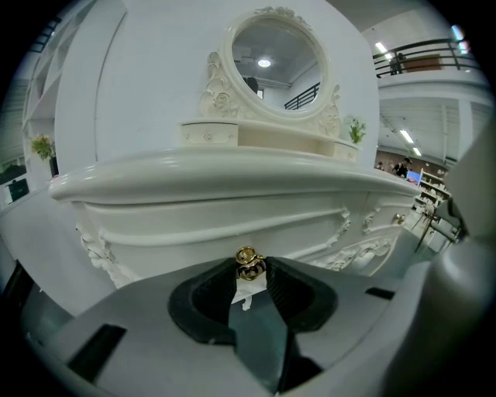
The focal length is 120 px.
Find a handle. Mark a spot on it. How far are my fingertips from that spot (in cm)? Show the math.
Where the fingertips would meet: at (257, 251), depth ≈ 11.0 cm
Handle: at (249, 264), depth ≈ 7.9 cm
Ahead = object depth − fingertip depth = 7.9 − 11.0 = -3.1 cm
Right of the fingertips ≈ -0.8 cm
Down from the fingertips ≈ -0.4 cm
Total distance = √(ahead² + right² + down²) = √((-3.1)² + (-0.8)² + (-0.4)²) = 3.2 cm
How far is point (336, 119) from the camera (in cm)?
44.0
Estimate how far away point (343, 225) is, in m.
0.131
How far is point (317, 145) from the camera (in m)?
0.467
